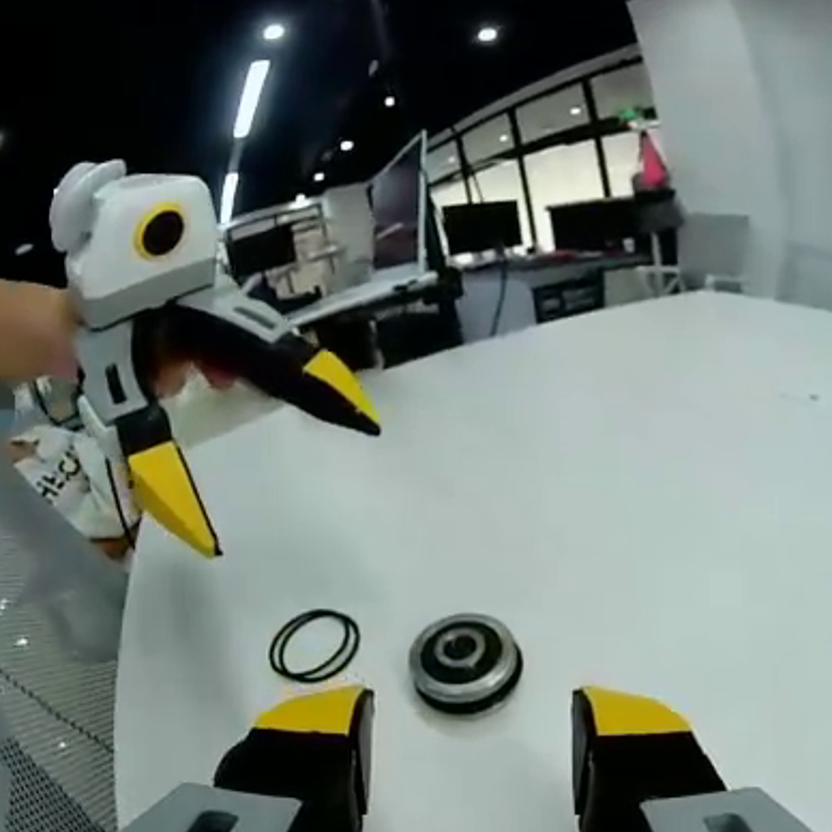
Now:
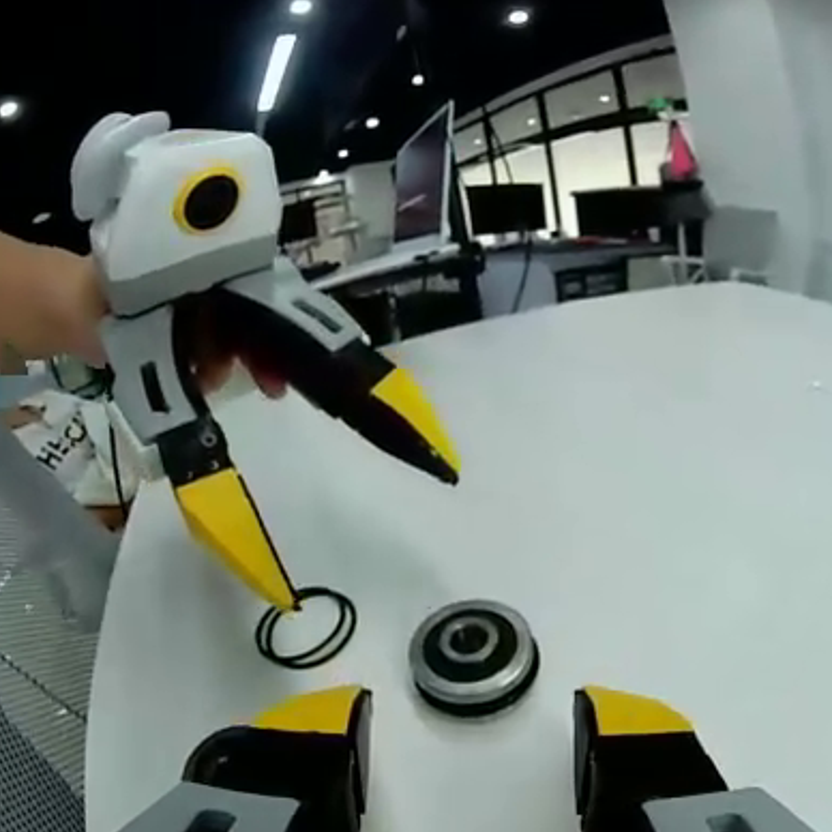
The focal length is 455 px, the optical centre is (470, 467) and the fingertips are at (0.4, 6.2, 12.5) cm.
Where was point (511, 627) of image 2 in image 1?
[496, 635]
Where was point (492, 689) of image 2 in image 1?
[482, 689]
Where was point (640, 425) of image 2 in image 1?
[614, 442]
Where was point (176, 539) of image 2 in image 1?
[182, 563]
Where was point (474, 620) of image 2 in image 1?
[465, 631]
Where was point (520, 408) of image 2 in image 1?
[500, 431]
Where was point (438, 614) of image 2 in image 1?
[433, 626]
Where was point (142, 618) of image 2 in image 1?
[159, 646]
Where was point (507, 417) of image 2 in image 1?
[488, 439]
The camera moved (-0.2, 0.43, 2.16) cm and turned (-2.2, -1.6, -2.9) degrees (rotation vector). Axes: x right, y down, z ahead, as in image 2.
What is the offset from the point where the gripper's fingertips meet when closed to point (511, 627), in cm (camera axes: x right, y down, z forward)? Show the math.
Same point in image 1: (496, 635)
Lens distortion: too large to triangulate
Depth ≈ 14.6 cm
Right of the camera ≈ 1.4 cm
Down from the camera ≈ 5.4 cm
Offset = (right, down, depth) − fingertips = (1.4, 5.4, 14.6) − (0.4, 6.2, 12.5) = (1.0, -0.8, 2.1) cm
Would the fingertips close on that exact spot? no
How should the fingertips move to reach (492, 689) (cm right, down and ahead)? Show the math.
Same point in image 1: (482, 689)
Lens distortion: too large to triangulate
Depth ≈ 12.8 cm
Right of the camera ≈ 0.7 cm
Down from the camera ≈ 6.8 cm
Offset = (right, down, depth) − fingertips = (0.7, 6.8, 12.8) − (0.4, 6.2, 12.5) = (0.3, 0.6, 0.3) cm
Would the fingertips close on that exact spot? yes
